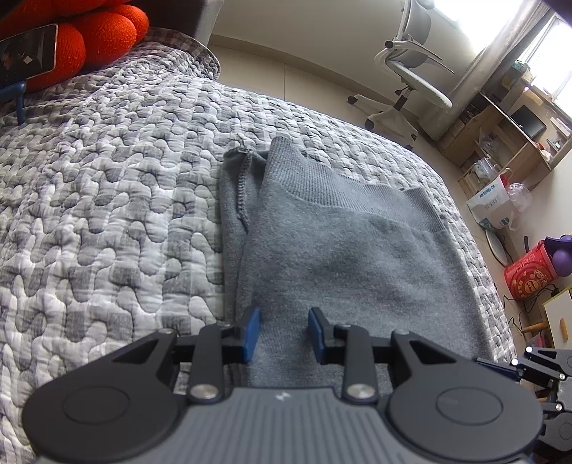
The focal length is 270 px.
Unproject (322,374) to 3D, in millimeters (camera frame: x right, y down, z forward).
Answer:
(25, 76, 151)

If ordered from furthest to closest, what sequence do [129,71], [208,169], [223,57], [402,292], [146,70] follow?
[223,57] > [146,70] > [129,71] > [208,169] > [402,292]

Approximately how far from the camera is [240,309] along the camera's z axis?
15.9 cm

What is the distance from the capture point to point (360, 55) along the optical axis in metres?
1.64

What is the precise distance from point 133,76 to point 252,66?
1521mm

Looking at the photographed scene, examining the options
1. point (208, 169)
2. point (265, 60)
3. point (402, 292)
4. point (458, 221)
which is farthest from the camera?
point (265, 60)

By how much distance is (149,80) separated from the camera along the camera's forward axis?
300 mm

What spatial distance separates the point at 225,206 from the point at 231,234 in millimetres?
27

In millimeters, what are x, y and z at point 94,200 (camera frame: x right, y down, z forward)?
(-145, -39, 167)

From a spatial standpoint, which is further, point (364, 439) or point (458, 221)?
point (458, 221)

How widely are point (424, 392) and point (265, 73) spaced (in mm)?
1860

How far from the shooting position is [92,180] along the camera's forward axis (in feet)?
0.57

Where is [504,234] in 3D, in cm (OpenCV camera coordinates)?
(161.0, -11.9, 143.6)

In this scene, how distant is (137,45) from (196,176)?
455 mm

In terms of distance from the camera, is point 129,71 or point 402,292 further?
point 129,71

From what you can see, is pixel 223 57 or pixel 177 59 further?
pixel 223 57

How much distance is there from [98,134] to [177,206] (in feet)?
0.42

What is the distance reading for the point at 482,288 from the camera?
0.31 m

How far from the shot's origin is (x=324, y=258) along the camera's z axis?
19.7 centimetres

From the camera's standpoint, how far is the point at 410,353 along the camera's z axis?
0.08 meters

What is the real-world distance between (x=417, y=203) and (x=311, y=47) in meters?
2.01

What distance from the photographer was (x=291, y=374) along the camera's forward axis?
5.75 inches

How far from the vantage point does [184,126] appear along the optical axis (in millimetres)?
245
